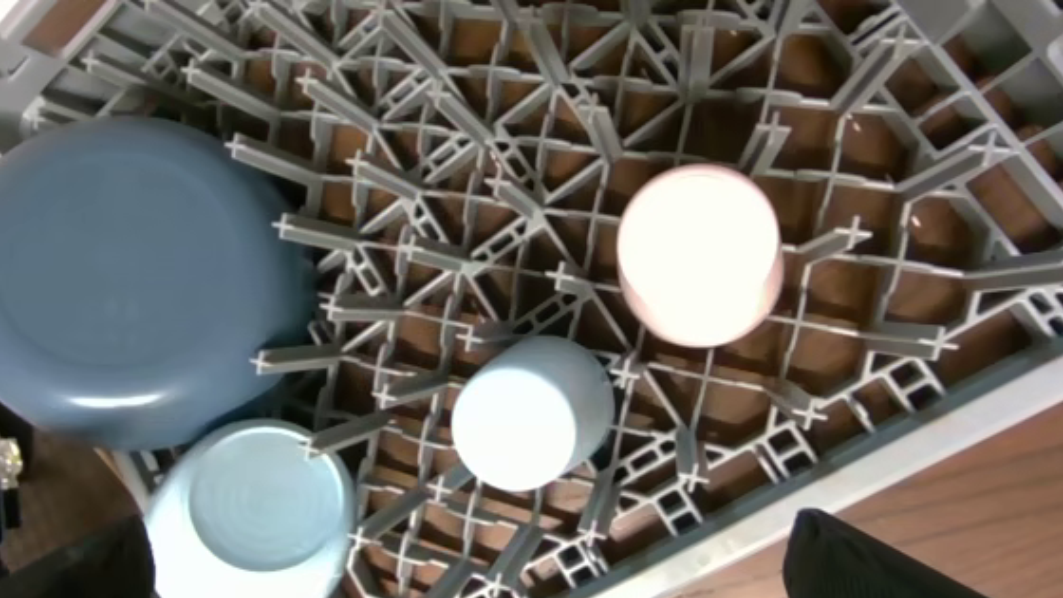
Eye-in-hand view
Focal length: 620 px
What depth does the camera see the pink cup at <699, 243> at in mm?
about 230 mm
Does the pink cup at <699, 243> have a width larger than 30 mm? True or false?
true
